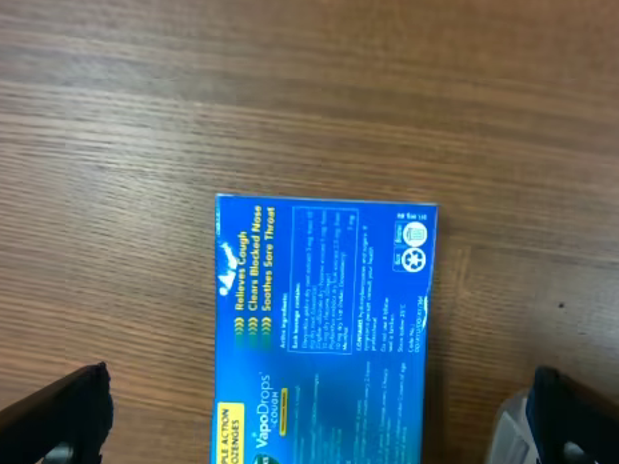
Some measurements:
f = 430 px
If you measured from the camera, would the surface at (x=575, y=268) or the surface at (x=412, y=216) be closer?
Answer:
It looks like the surface at (x=412, y=216) is nearer.
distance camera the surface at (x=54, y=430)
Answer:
Roughly 7.7 cm from the viewpoint.
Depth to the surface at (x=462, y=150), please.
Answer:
Around 18.7 cm.
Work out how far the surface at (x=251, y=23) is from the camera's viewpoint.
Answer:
Its depth is about 18.7 cm.
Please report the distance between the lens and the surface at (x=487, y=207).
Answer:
The depth is 18.8 cm.
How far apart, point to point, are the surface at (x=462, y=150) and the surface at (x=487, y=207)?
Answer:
It comes to 2.8 cm.
